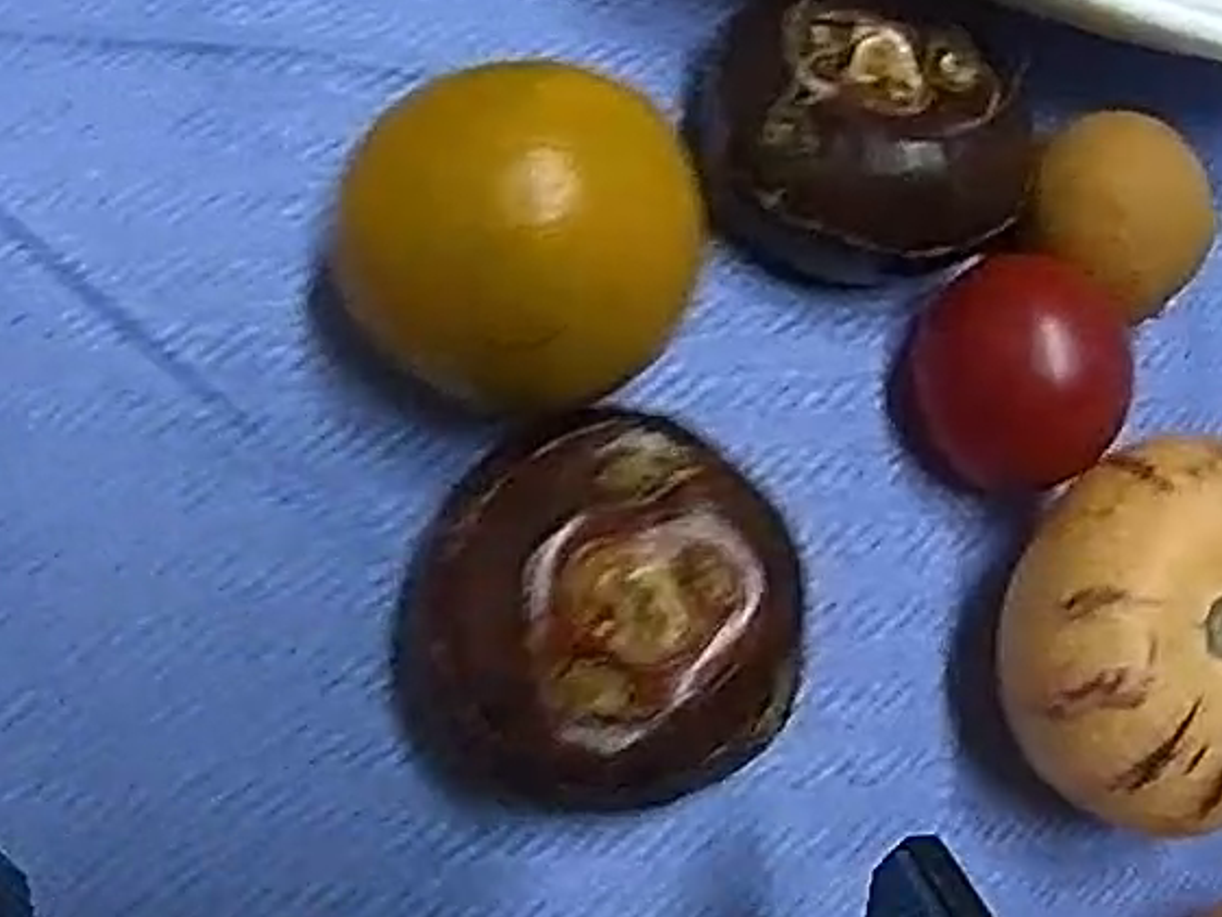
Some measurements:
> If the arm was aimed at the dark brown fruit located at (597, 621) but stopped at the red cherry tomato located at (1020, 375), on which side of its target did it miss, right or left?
right
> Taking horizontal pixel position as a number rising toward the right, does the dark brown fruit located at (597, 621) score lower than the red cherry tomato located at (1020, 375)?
yes
